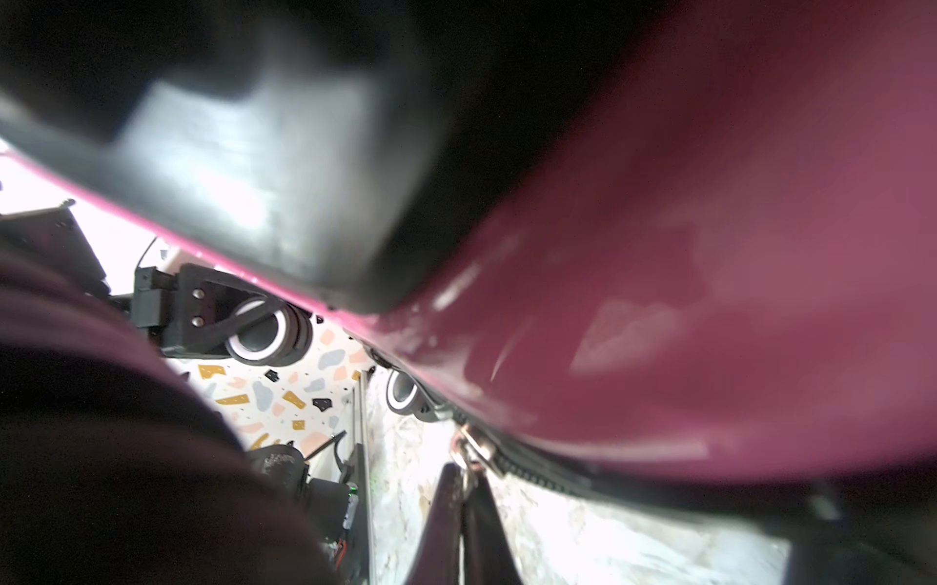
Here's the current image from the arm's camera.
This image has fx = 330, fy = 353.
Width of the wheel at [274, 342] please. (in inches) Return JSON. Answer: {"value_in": 1.6}
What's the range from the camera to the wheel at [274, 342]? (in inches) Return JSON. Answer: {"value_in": 10.8}
